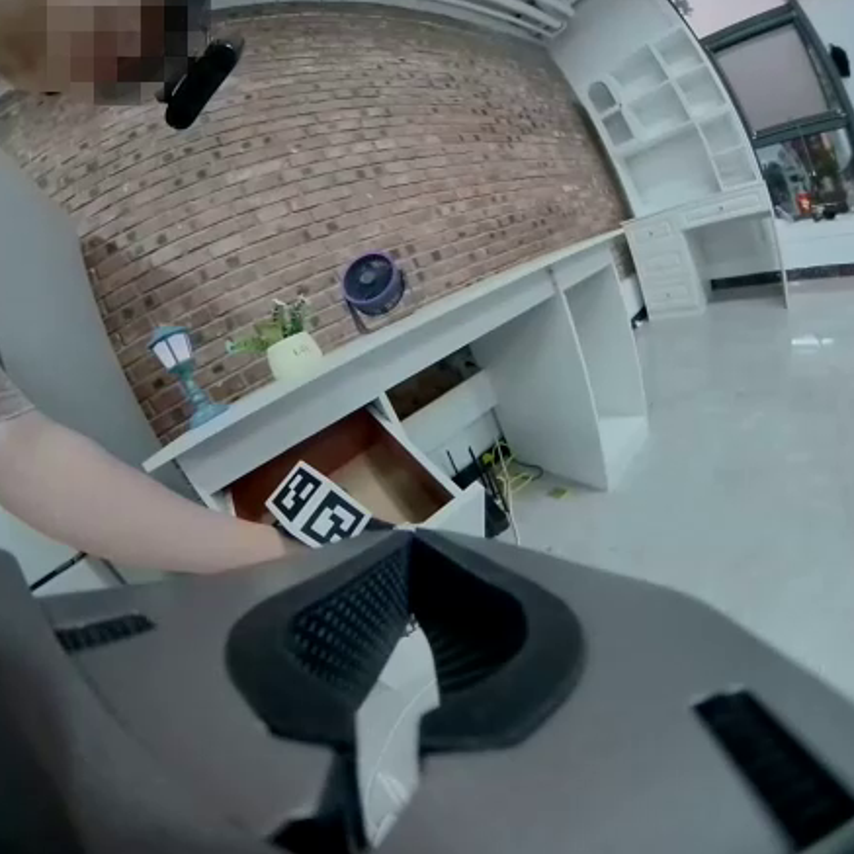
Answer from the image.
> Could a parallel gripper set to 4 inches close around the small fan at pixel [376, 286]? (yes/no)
no
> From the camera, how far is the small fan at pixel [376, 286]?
From where the picture was taken, the small fan at pixel [376, 286] is about 27.2 inches away.
